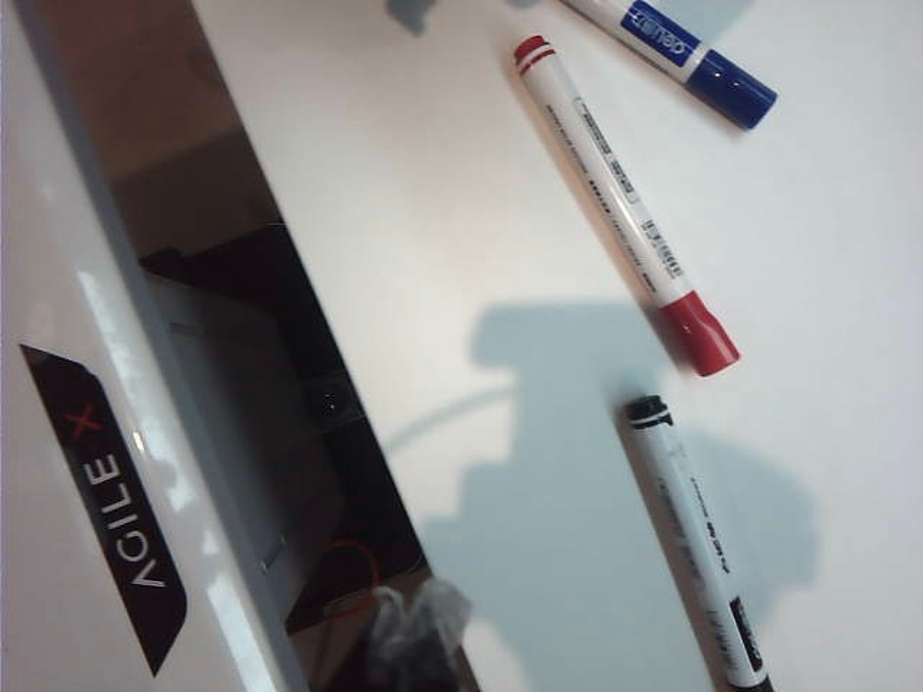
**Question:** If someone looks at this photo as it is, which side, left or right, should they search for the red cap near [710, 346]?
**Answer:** Right.

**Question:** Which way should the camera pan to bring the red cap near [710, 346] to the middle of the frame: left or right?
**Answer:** Right.

